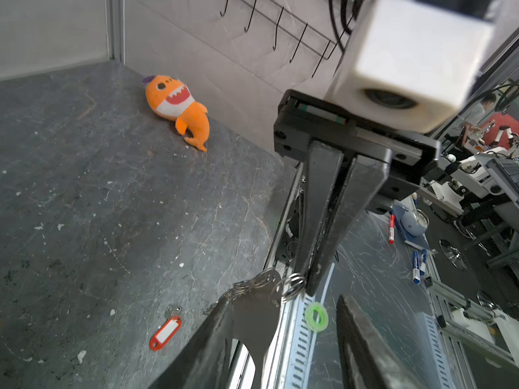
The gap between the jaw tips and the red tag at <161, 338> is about 34.5 centimeters.
